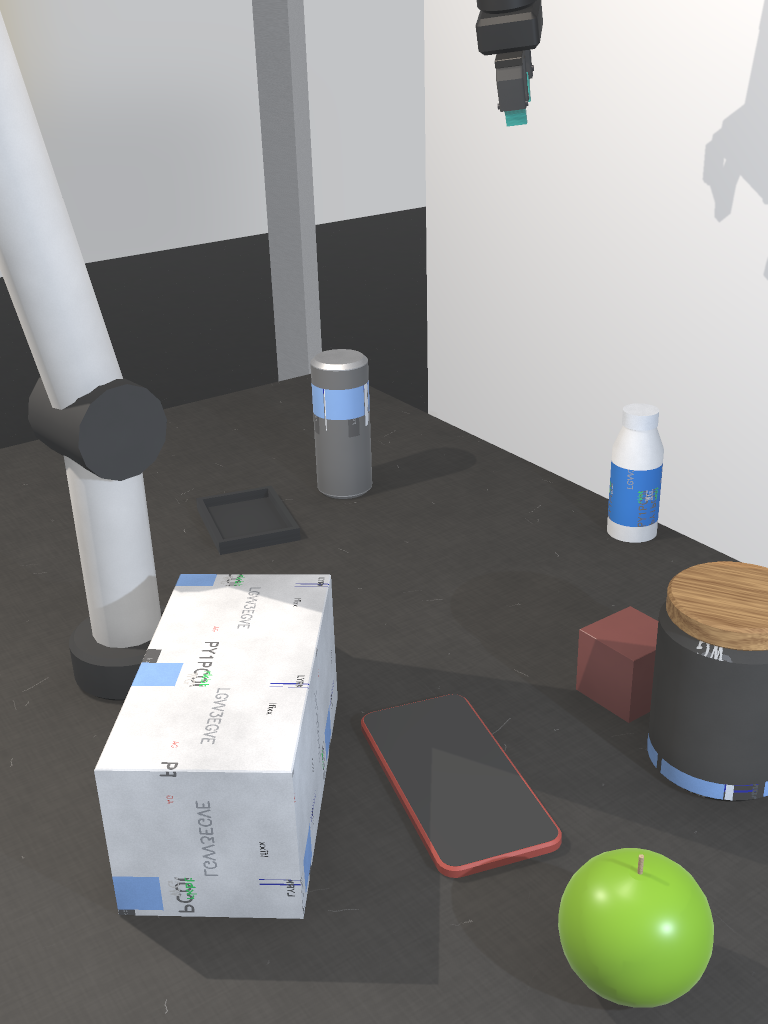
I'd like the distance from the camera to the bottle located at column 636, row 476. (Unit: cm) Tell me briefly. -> Maybe 96.7 centimeters.
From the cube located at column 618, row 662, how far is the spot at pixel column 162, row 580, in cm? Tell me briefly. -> Around 39.7 centimeters.
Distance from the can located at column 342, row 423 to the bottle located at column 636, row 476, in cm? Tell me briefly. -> 27.0 centimeters or so.
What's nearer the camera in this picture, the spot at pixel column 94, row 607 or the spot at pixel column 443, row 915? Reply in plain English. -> The spot at pixel column 443, row 915, by the look of it.
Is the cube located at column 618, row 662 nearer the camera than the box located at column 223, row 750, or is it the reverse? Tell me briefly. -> Looks like the box.
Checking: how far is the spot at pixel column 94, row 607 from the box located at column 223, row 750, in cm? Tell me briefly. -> Best guess: 24.2 centimeters.
